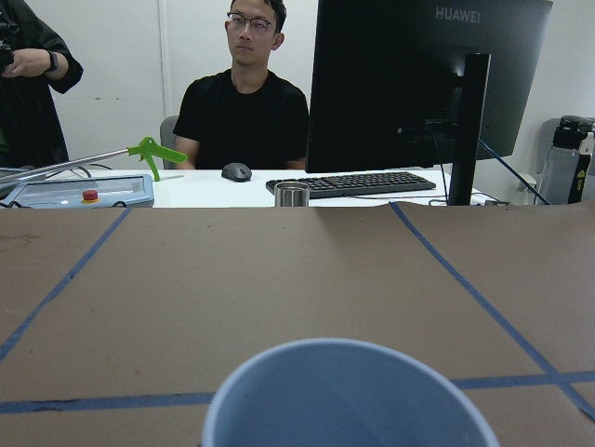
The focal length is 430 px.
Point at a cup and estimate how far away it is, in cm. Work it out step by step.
Pixel: (290, 193)
Endpoints: (274, 194), (309, 194)
Apparent span = 309 - 274 = 35 px
Real span ~ 5.6 cm
Distance from the camera = focal length * real span / apparent span = 430 * 5.6 / 35 = 68.8 cm
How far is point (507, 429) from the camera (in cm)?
26.0
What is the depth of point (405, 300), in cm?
40.5
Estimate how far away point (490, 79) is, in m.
0.814
